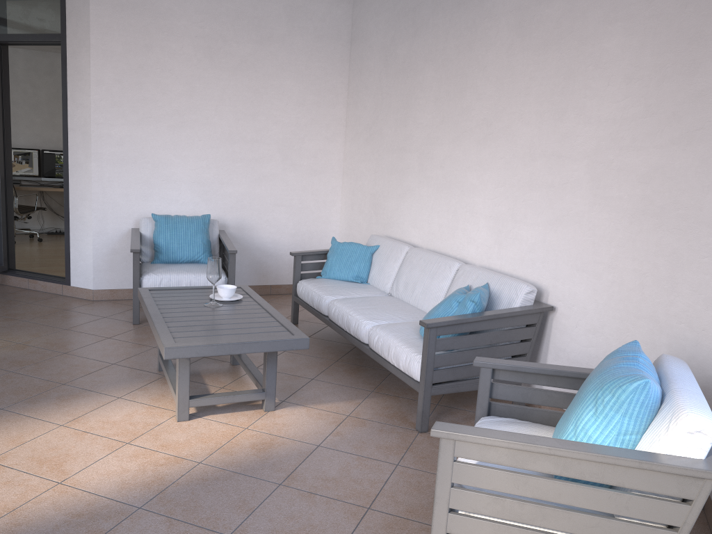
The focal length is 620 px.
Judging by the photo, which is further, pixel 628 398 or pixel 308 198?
pixel 308 198

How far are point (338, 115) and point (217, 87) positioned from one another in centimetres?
119

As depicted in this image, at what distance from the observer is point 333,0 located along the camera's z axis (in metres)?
5.75

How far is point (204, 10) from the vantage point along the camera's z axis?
209 inches

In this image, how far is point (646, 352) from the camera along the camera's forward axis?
114 inches

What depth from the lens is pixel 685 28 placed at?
106 inches

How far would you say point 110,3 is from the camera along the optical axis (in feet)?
16.4

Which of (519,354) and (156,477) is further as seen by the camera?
(519,354)

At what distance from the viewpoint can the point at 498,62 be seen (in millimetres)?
3857

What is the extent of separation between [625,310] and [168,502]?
2.24 m

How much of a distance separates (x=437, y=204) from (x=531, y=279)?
3.75 feet

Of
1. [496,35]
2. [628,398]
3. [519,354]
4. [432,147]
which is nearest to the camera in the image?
[628,398]

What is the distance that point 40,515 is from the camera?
2.30 metres

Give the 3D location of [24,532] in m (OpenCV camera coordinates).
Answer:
(-1.18, 0.94, 2.20)

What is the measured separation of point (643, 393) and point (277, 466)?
1.63 meters

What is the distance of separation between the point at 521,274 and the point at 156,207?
3317mm

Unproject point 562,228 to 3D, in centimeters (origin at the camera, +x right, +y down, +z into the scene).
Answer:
(113, -21, 337)

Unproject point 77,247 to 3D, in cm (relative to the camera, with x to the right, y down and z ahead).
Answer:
(-242, -17, 536)

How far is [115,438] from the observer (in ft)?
9.61

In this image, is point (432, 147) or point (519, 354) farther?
point (432, 147)

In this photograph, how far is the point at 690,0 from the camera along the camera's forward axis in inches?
105

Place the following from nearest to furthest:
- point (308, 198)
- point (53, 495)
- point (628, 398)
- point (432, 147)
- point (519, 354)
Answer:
point (628, 398)
point (53, 495)
point (519, 354)
point (432, 147)
point (308, 198)

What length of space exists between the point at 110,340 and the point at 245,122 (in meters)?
2.35
